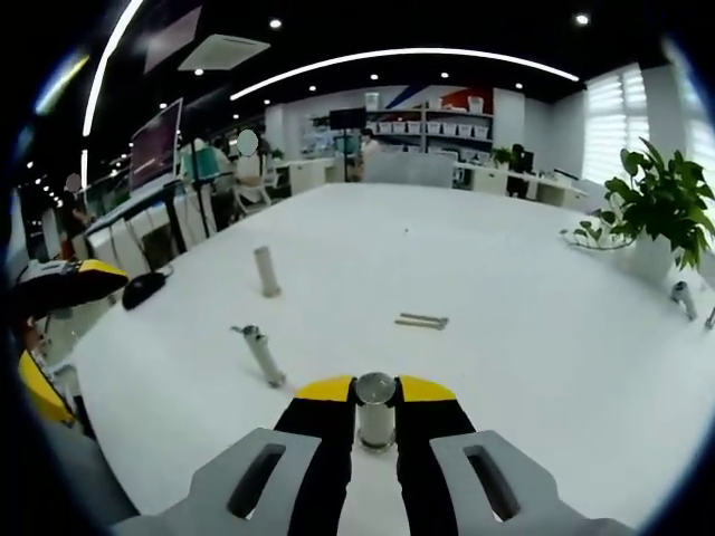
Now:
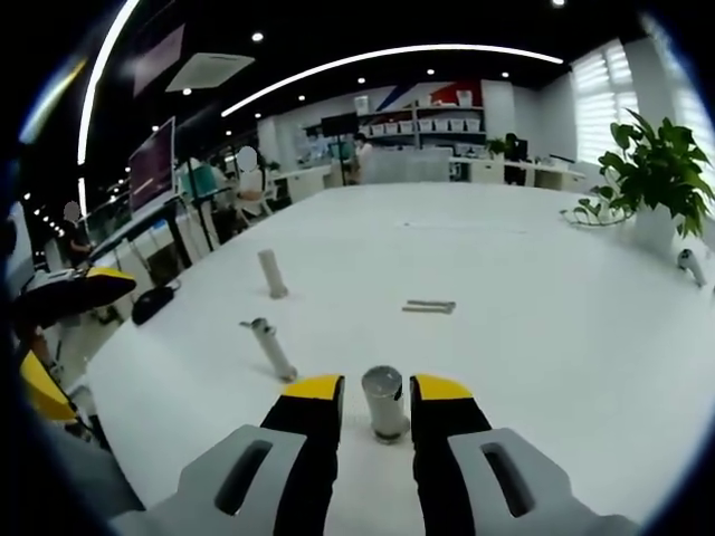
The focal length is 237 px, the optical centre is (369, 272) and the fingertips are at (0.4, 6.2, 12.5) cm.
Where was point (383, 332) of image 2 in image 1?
[374, 342]
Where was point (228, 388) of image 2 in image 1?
[216, 388]
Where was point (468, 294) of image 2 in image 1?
[461, 308]
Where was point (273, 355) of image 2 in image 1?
[263, 362]
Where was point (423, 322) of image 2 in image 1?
[415, 337]
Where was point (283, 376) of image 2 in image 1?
[271, 382]
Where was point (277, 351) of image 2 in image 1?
[268, 358]
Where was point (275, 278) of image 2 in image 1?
[269, 278]
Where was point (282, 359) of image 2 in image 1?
[271, 366]
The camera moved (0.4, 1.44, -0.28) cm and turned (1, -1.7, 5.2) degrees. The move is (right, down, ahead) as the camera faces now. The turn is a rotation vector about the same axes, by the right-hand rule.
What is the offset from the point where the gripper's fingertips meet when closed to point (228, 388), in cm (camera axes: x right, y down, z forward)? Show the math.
Match in image 1: (216, 388)
Lens distortion: too large to triangulate
Depth by eye ~ 17.0 cm
Right of the camera ~ -12.9 cm
Down from the camera ~ 10.6 cm
From the fingertips = (right, down, depth) - fingertips = (-12.9, 10.6, 17.0) - (0.4, 6.2, 12.5) = (-13.3, 4.4, 4.5) cm
Would closing now pinch that exact spot? no
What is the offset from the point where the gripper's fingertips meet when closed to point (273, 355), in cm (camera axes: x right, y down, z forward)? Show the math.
Match in image 1: (263, 362)
Lens distortion: too large to triangulate
Depth by eye ~ 16.2 cm
Right of the camera ~ -7.3 cm
Down from the camera ~ 6.3 cm
From the fingertips = (right, down, depth) - fingertips = (-7.3, 6.3, 16.2) - (0.4, 6.2, 12.5) = (-7.7, 0.1, 3.7) cm
Would closing now pinch that exact spot? no
